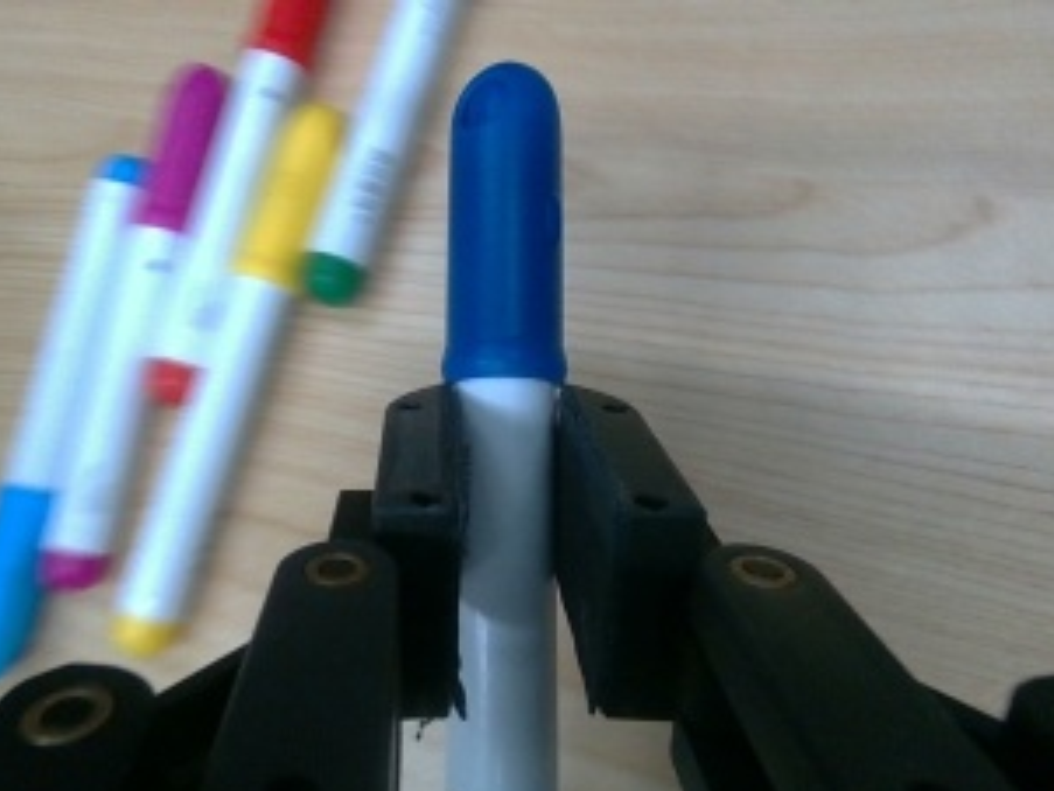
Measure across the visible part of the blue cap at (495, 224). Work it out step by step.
Real span ≈ 1.5 cm
Edges: (449, 224), (562, 224)
Span in the image = 562 - 449 = 113 px
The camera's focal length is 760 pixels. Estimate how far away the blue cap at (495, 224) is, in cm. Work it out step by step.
Distance = focal length × real span / span in the image = 760 × 1.5 / 113 = 10.1 cm
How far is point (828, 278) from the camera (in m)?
0.16
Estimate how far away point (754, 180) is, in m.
0.17
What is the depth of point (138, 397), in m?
0.18
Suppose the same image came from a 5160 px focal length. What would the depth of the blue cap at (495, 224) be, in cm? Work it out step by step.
Distance = focal length × real span / span in the image = 5160 × 1.5 / 113 = 68.5 cm
